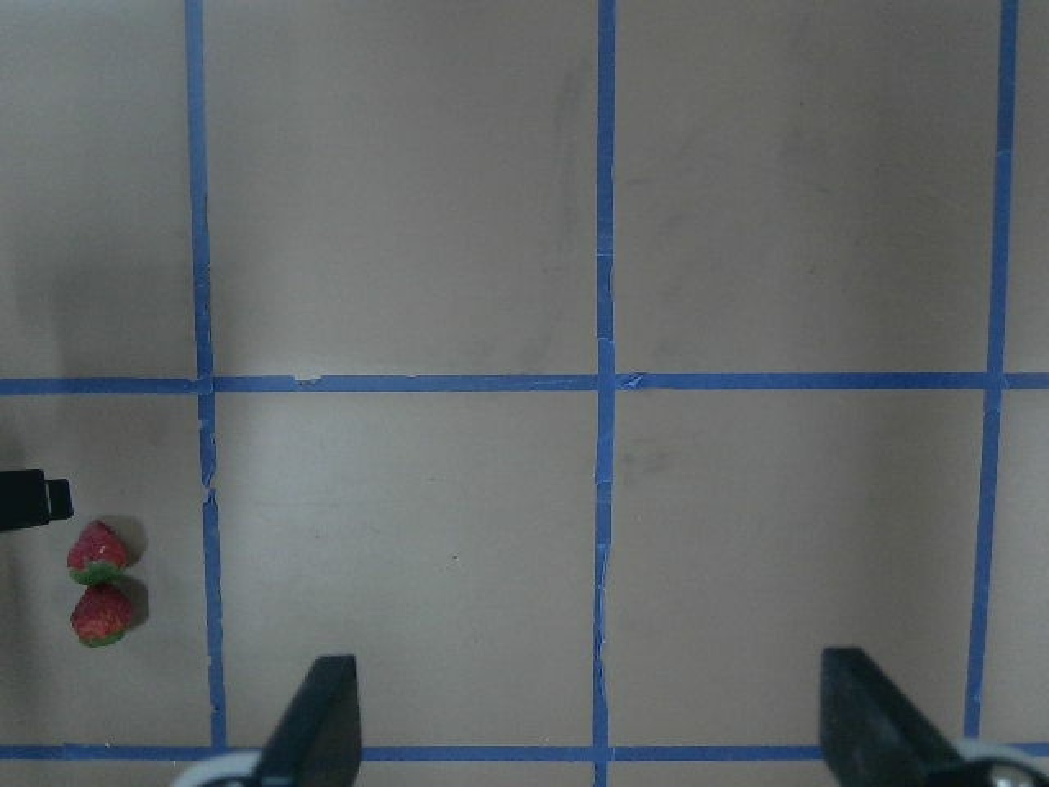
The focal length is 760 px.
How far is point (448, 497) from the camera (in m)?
0.467
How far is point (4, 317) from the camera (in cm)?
45.7
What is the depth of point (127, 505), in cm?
46.7
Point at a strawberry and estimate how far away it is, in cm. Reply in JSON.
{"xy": [95, 558], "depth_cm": 44.8}
